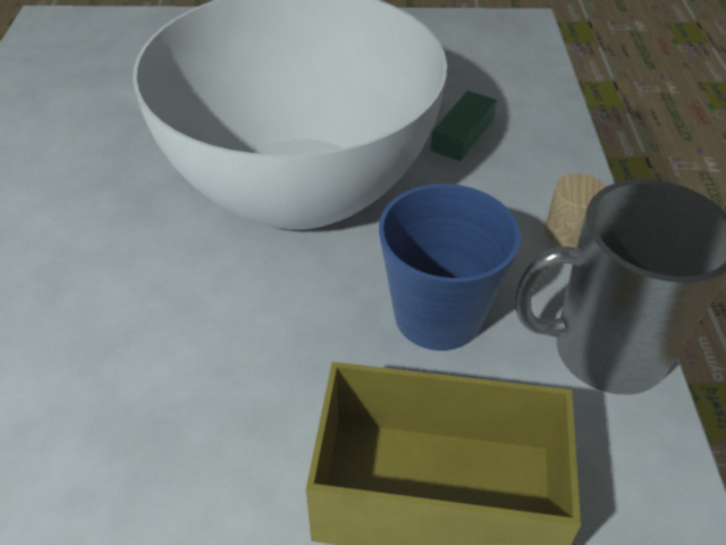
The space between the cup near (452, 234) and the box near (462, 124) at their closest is 141 mm.
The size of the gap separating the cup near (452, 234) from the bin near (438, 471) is 54 mm.
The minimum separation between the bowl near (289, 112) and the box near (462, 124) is 38 mm.
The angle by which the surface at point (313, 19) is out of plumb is 10 degrees.
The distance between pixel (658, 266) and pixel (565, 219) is 87 mm.
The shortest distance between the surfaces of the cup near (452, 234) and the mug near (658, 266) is 10 mm.
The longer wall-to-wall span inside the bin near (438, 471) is 128 mm.
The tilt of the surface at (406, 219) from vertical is 9 degrees.
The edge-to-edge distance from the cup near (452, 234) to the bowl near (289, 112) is 24 mm.
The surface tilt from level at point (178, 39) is 85 degrees.
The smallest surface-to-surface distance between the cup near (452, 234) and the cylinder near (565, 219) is 81 mm.
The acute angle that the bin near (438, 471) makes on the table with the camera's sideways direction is 8 degrees.
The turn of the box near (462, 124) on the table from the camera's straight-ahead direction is 29 degrees.
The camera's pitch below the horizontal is 47 degrees.
